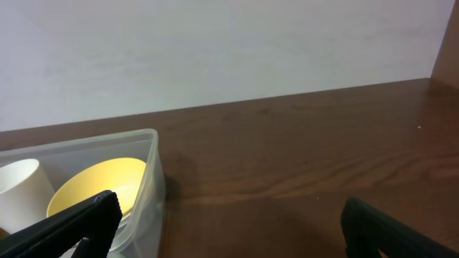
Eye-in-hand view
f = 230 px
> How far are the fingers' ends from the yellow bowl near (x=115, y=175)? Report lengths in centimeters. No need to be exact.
28
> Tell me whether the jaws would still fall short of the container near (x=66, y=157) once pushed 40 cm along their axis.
No
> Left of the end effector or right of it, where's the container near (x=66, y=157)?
left
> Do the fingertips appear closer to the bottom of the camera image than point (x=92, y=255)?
No
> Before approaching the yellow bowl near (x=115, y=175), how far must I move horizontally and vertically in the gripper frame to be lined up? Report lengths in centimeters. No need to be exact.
16 to the left, 12 down
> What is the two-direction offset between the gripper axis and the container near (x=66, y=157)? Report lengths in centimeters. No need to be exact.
23 to the left, 10 down
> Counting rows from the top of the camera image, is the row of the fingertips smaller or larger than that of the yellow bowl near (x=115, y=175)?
Larger
